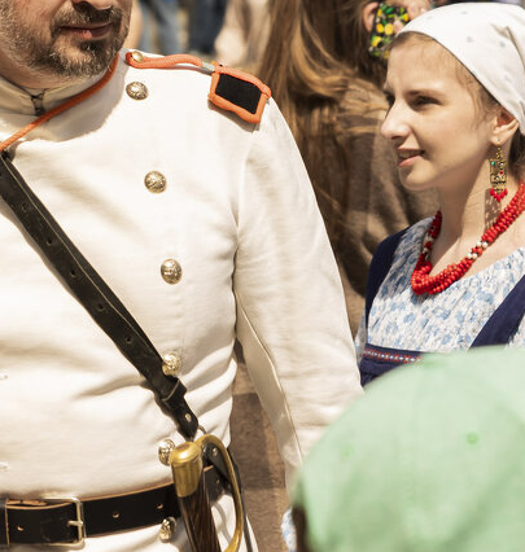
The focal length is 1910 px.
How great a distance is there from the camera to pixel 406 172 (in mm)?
3308

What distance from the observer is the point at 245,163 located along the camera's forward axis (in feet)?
8.67

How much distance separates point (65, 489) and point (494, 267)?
0.98 metres

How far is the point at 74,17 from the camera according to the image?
254 centimetres

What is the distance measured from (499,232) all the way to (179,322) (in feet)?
2.90

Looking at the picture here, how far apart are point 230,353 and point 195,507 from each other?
0.25 metres

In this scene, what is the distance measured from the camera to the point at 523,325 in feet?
9.93

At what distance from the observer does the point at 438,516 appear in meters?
1.36

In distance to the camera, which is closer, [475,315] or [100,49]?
[100,49]

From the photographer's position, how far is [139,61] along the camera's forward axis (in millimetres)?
2720

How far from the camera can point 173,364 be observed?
8.31 ft

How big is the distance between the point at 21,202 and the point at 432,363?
1.20 metres

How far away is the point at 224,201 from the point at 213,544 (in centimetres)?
46

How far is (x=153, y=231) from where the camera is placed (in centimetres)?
256

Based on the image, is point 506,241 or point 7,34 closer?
point 7,34

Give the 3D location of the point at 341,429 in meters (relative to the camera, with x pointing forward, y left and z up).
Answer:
(1.42, -0.06, -0.11)

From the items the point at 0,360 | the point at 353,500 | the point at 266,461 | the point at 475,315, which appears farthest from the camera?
the point at 266,461

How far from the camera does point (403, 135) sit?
10.7ft

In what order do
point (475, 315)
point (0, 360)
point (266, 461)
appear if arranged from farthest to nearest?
point (266, 461), point (475, 315), point (0, 360)

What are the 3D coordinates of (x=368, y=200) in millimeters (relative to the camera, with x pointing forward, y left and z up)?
(3900, -216, 155)

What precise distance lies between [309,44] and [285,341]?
1.52 m

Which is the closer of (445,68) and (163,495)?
(163,495)

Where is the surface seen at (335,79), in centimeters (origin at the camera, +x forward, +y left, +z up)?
(401, -15, 41)
